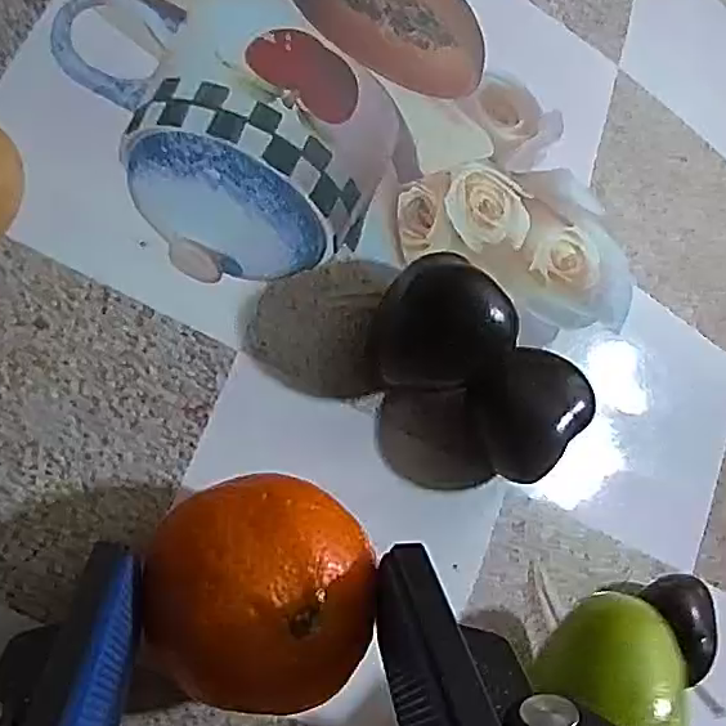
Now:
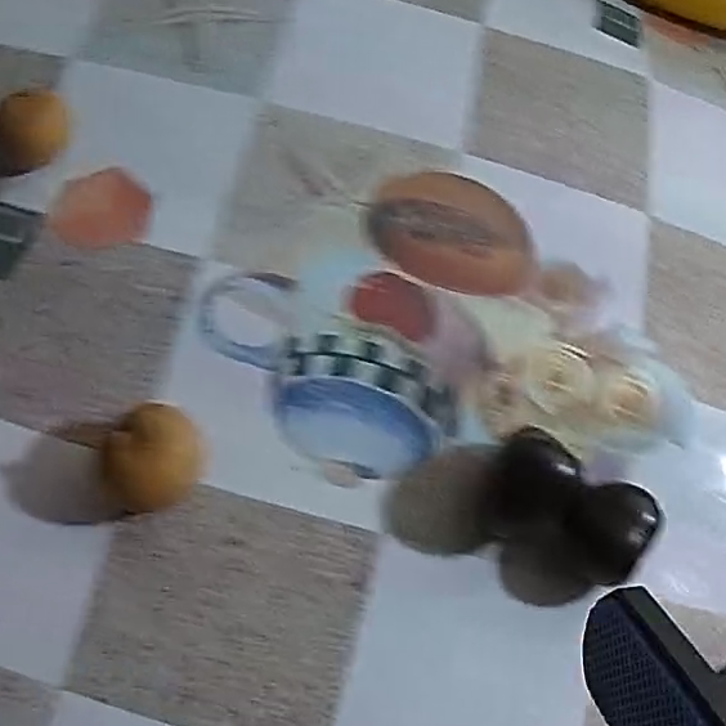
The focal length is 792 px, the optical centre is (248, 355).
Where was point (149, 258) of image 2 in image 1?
out of view
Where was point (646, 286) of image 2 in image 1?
[602, 142]
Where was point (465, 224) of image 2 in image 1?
[410, 7]
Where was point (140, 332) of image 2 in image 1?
out of view
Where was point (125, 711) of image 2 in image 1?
out of view
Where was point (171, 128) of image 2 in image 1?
out of view
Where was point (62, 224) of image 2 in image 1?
out of view
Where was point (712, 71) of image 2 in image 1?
out of view
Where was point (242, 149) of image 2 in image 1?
out of view
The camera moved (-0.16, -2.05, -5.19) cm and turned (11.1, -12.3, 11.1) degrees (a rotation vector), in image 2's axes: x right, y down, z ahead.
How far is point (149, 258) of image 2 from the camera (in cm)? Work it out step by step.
In image 1: out of view, so can't triangulate
Depth by eye ≈ 22.6 cm
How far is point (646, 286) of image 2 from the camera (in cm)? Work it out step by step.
In image 1: (602, 142)
Lens distortion: too large to triangulate
Depth by eye ≈ 22.8 cm
